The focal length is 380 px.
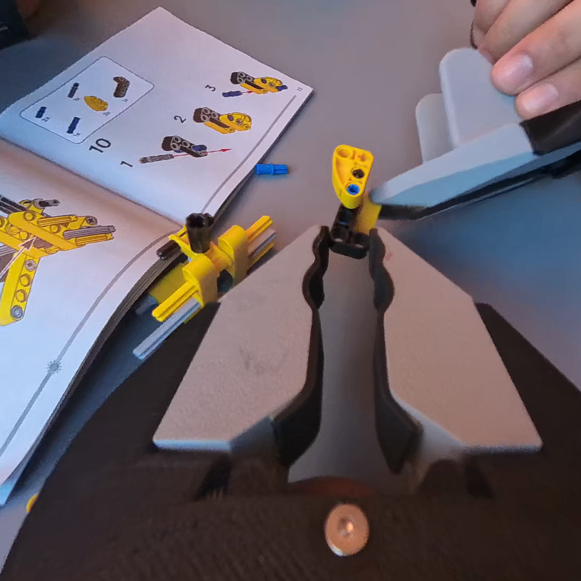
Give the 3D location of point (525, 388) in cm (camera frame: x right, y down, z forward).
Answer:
(4.6, 1.9, 6.8)

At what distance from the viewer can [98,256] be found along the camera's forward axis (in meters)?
0.143

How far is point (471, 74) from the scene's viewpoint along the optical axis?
0.144 m

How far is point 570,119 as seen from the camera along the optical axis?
0.405 feet

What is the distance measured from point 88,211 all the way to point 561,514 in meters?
0.164

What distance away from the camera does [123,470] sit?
0.067m

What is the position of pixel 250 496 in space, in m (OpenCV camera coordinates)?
(-0.005, 0.030, 0.060)

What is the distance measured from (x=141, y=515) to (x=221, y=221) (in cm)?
14.0

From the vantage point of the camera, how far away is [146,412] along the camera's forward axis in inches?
2.98

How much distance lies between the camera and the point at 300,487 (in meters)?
0.147

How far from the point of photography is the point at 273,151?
0.204 meters

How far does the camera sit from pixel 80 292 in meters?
0.138

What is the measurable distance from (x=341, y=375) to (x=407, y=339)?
8.6 centimetres

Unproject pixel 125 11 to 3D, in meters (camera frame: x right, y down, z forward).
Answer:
(-0.092, -0.162, 0.227)

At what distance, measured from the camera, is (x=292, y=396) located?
7.4 cm
